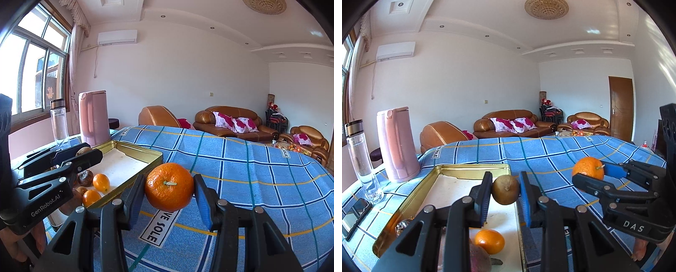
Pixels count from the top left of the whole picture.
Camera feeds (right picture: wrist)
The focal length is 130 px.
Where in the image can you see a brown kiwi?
[506,189]

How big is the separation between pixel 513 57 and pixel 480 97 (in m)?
1.813

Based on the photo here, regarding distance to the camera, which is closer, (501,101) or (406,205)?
(406,205)

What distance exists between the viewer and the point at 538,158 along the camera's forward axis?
41.0 cm

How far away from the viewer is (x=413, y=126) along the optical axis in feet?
6.213

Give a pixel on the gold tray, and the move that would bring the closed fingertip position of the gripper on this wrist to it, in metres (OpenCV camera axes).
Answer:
[471, 167], offset (-0.085, 0.028, 0.182)

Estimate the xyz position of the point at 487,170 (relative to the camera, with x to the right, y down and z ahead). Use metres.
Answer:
(-0.044, 0.067, 0.312)

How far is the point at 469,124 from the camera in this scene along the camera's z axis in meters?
2.736

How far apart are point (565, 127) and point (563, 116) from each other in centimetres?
100.6

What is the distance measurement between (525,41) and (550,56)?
125.5 cm

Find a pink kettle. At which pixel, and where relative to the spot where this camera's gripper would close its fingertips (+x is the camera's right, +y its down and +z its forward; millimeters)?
(397, 144), offset (-280, -31, 114)

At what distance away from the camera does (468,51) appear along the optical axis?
2304 mm

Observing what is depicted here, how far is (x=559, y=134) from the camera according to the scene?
1.877m

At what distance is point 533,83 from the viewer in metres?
4.074

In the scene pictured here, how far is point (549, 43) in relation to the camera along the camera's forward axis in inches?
108.01

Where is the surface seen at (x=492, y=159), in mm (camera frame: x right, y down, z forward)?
(-40, 53, 404)

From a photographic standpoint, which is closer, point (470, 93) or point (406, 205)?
point (406, 205)

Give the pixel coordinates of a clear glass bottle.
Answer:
(360, 153)

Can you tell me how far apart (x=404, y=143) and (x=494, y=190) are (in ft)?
1.177

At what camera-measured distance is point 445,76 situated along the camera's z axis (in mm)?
2130

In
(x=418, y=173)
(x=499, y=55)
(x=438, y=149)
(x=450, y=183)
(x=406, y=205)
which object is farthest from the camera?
(x=499, y=55)

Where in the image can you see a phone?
(355,215)
